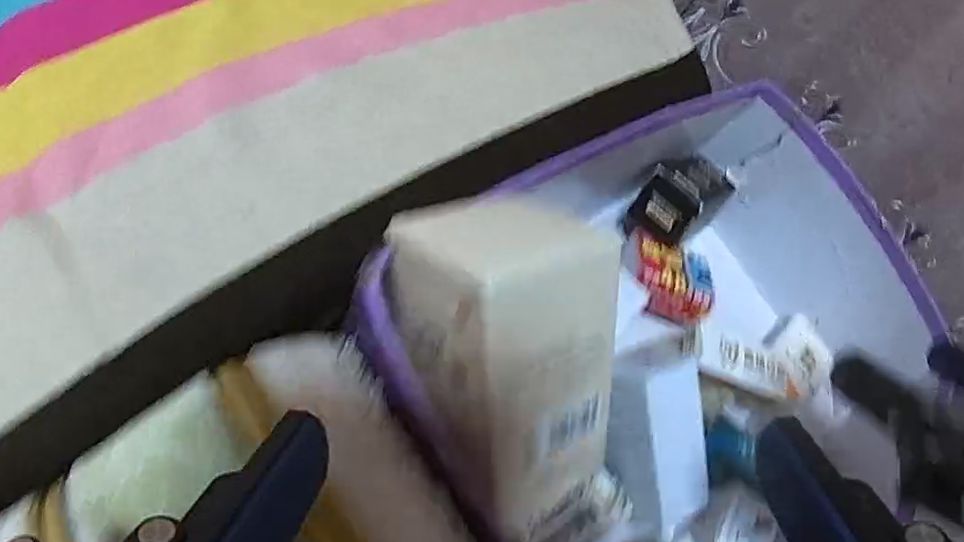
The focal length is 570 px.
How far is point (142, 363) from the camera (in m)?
0.131
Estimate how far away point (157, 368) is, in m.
0.133
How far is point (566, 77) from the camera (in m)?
0.266
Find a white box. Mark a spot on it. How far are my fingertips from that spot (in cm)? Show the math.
Where the fingertips would meet: pixel (541, 413), depth ≈ 13.1 cm
White box: pixel (501, 288), depth ≈ 13.9 cm
Forward = object depth - fingertip depth = 13.9 - 13.1 = 0.8 cm
Right of the fingertips ≈ -1.0 cm
Down from the fingertips ≈ -2.9 cm
Total distance = sqrt(forward^2 + right^2 + down^2) = sqrt(0.8^2 + (-1.0)^2 + (-2.9)^2) = 3.2 cm
